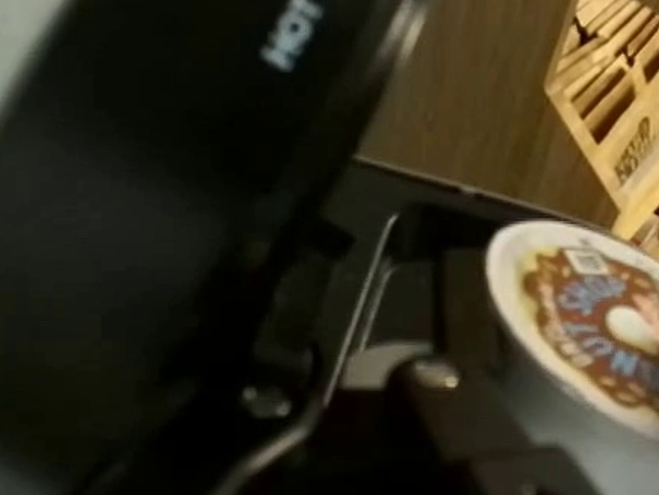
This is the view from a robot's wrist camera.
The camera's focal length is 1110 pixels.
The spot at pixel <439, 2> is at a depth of 38 centimetres.
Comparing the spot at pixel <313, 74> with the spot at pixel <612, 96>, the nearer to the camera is the spot at pixel <313, 74>.
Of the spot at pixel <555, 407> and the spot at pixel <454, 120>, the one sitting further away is the spot at pixel <454, 120>.
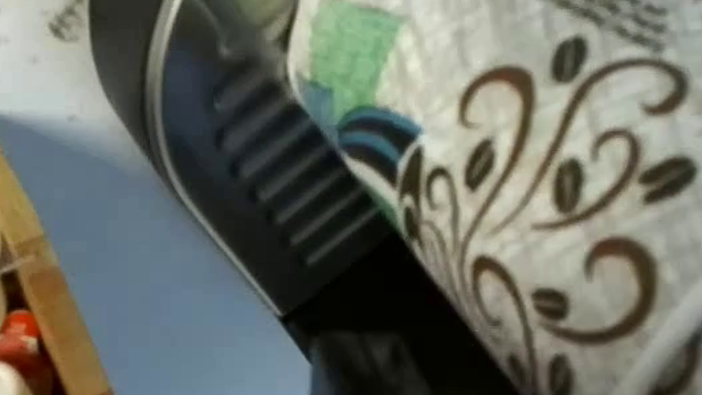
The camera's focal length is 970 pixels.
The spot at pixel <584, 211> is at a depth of 14 centimetres.
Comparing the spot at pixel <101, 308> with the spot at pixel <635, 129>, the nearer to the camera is the spot at pixel <635, 129>.
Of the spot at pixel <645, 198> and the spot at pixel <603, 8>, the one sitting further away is the spot at pixel <603, 8>.
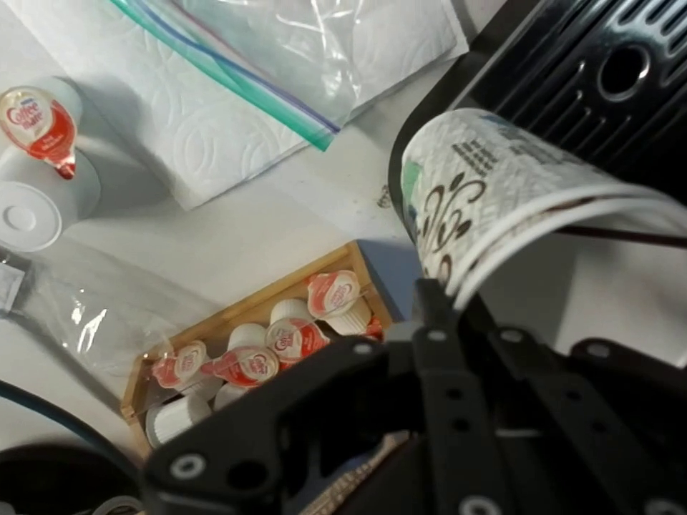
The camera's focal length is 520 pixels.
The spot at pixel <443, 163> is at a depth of 20 centimetres.
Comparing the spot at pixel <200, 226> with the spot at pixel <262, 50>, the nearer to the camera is the spot at pixel <262, 50>.
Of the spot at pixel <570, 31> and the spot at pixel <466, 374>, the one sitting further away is the spot at pixel <570, 31>.
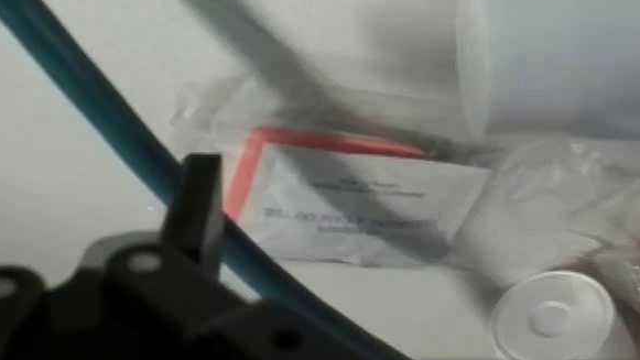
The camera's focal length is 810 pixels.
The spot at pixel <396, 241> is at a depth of 24 centimetres.
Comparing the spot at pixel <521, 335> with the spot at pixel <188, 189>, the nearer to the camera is the spot at pixel <188, 189>.
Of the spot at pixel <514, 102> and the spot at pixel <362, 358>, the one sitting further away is the spot at pixel <514, 102>.
